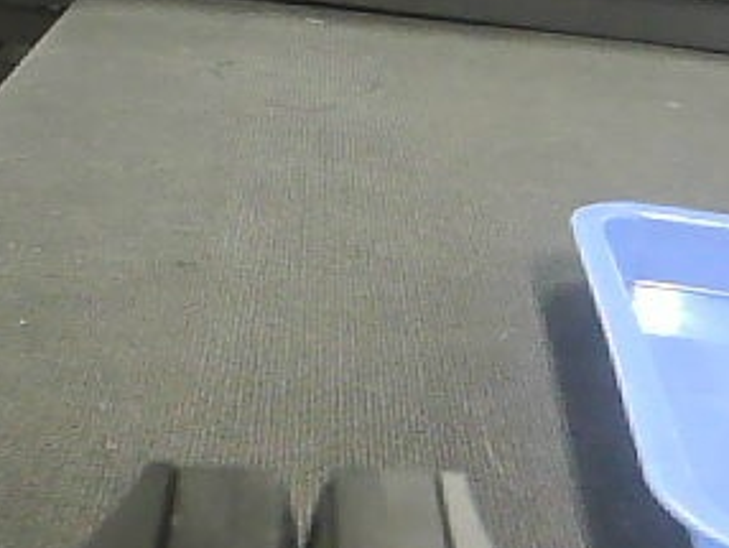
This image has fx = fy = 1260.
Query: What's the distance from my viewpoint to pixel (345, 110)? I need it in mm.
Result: Around 751 mm
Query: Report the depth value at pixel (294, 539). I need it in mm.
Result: Around 100 mm
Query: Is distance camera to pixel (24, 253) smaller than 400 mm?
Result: No
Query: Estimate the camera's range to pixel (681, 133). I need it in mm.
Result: Around 796 mm
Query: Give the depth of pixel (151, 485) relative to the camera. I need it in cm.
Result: Around 10.3 cm
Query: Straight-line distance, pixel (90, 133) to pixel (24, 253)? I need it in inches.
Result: Around 6.2 in
